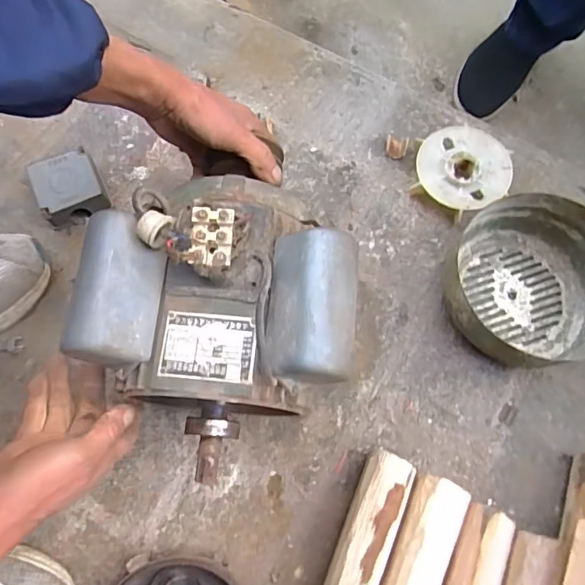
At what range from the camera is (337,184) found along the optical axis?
0.59 meters

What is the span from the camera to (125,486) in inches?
19.20

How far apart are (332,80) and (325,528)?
543 mm

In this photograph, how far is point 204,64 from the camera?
2.128 feet

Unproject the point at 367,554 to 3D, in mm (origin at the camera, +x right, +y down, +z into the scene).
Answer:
(66, 231, 423)

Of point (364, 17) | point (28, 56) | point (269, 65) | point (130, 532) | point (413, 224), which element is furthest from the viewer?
point (364, 17)

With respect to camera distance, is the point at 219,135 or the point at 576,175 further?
the point at 576,175

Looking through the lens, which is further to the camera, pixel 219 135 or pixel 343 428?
pixel 343 428

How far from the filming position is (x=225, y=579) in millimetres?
437

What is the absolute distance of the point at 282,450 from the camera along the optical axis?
500mm

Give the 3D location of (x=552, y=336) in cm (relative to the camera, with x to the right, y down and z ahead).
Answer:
(28.8, 4.8, 53.3)

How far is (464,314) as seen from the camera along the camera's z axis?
0.48 m

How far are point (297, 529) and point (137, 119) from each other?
1.692 feet

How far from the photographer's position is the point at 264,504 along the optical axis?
0.49 metres

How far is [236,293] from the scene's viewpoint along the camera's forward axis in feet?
1.21

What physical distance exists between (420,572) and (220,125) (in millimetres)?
437

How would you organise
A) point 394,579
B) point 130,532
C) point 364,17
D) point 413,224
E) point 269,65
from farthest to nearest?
point 364,17 > point 269,65 > point 413,224 > point 130,532 > point 394,579

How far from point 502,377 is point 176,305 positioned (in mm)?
363

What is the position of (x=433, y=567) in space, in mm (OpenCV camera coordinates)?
(127, 248, 435)

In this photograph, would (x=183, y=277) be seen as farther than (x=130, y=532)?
No

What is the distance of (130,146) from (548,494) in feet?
2.02

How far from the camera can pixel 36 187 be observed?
1.798ft

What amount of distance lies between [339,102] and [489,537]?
0.53 metres
